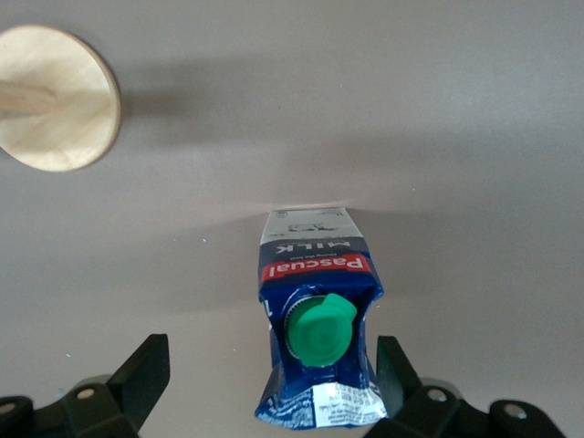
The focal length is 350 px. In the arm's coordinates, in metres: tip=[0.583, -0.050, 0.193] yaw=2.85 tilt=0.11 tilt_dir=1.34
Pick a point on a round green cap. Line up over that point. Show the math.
Round green cap: pixel (318, 331)
Where the gripper would land: (273, 349)
Offset right in the image ≈ 0.023 m
Offset up in the image ≈ 0.012 m
Image right, in the arm's axes = (cos(yaw), sin(yaw)) = (cos(2.85), sin(2.85)) = (-0.958, 0.287)
Image up, in the arm's axes = (-sin(yaw), cos(yaw)) = (-0.287, -0.958)
Move = offset right · image right + offset up · image up = 0.023 · (-0.958, 0.287) + 0.012 · (-0.287, -0.958) = (-0.025, -0.005) m
Target = tip + move = (0.583, -0.050) + (-0.025, -0.005) = (0.558, -0.055) m
Distance to move = √((-0.025)² + (-0.005)²) = 0.025 m
Lined up before moving (within 0.02 m)? 0.025 ≥ 0.02, so no
